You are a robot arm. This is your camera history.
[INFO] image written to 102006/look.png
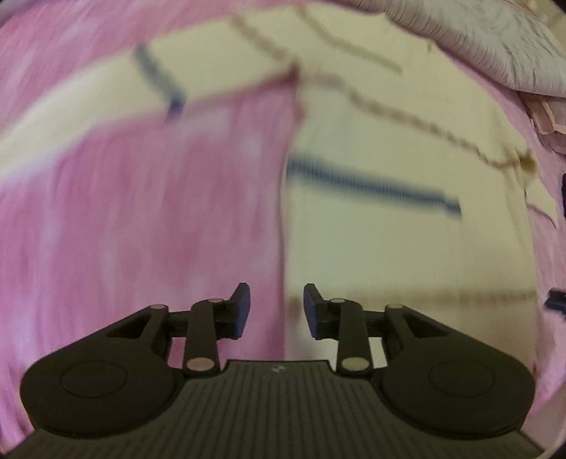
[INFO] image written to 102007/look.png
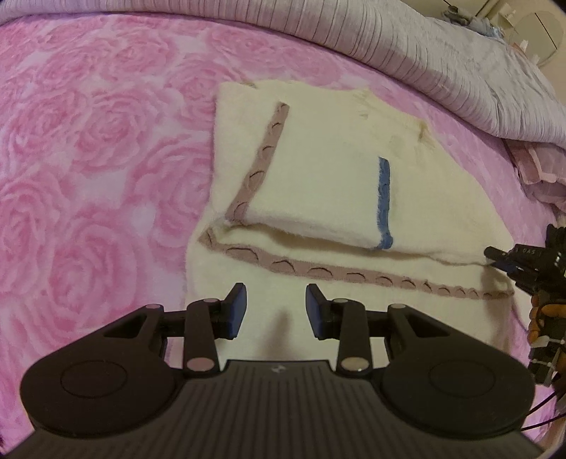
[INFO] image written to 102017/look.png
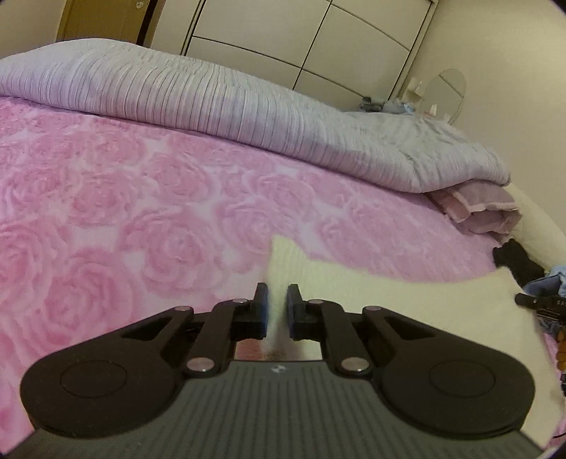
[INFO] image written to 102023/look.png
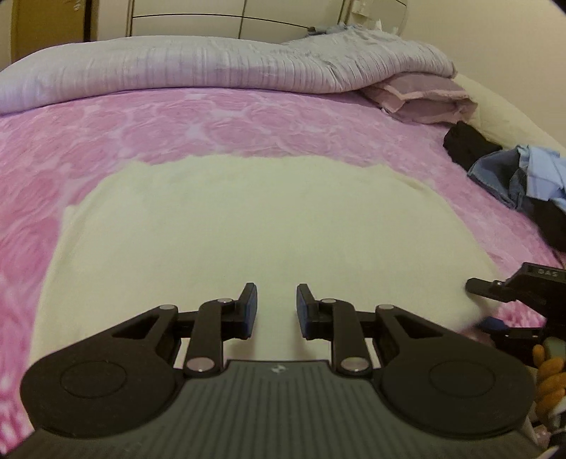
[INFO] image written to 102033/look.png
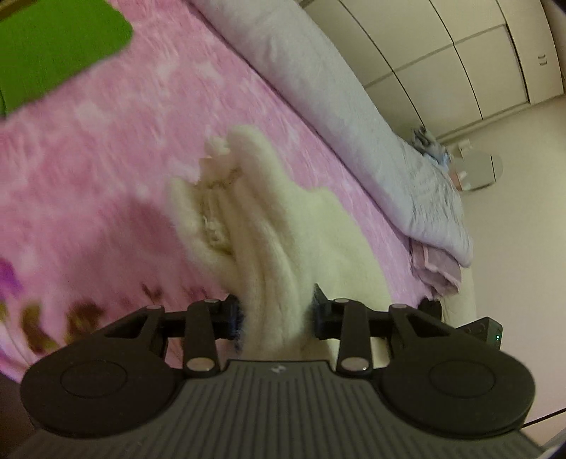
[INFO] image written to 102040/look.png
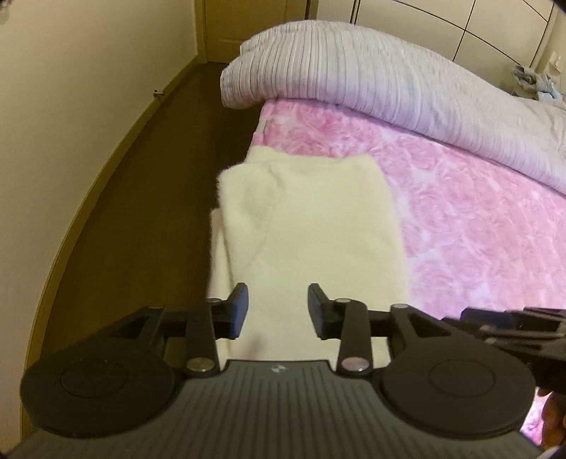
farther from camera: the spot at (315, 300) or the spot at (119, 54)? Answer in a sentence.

From the camera's viewpoint, the farther of the spot at (315, 300) and the spot at (119, 54) is the spot at (119, 54).

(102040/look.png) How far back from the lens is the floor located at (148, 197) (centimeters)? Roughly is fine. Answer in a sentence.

The floor located at (148, 197) is at a depth of 114 cm.

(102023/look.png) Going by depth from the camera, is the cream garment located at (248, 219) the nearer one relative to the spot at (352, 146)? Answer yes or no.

Yes.

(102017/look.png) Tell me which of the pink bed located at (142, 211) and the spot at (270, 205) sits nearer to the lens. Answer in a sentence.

Of the pink bed located at (142, 211) and the spot at (270, 205), the lower depth value goes to the pink bed located at (142, 211).

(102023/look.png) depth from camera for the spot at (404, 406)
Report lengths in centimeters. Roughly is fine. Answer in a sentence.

The camera is separated from the spot at (404, 406) by 4 cm.

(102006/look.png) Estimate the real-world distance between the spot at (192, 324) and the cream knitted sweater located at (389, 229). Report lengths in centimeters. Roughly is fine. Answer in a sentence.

The spot at (192, 324) and the cream knitted sweater located at (389, 229) sit about 19 cm from each other.

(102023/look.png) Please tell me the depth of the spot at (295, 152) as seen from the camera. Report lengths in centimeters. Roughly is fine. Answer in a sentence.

Along the camera's viewing axis, the spot at (295, 152) is 45 cm out.

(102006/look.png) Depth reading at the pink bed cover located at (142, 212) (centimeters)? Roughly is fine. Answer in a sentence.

The range from the camera to the pink bed cover located at (142, 212) is 19 cm.

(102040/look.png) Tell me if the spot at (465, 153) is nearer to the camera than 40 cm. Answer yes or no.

No.

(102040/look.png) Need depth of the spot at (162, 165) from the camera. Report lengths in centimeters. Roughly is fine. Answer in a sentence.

The scene depth at the spot at (162, 165) is 124 cm.

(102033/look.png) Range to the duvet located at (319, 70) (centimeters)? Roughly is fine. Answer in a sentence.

The estimated depth of the duvet located at (319, 70) from the camera is 70 cm.

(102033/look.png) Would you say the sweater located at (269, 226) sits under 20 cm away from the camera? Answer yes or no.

Yes.

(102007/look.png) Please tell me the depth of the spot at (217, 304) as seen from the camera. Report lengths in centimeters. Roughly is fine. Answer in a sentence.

In camera coordinates, the spot at (217, 304) has a depth of 11 cm.

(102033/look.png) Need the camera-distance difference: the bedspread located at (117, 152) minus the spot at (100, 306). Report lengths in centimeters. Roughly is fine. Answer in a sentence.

The bedspread located at (117, 152) is farther from the camera than the spot at (100, 306) by 6 cm.

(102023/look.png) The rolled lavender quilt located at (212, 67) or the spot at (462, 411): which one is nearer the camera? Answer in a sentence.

Of the two, the rolled lavender quilt located at (212, 67) and the spot at (462, 411), the one nearest the camera is the spot at (462, 411).

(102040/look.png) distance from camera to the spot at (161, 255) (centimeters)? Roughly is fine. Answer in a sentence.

The distance between the lens and the spot at (161, 255) is 101 cm.

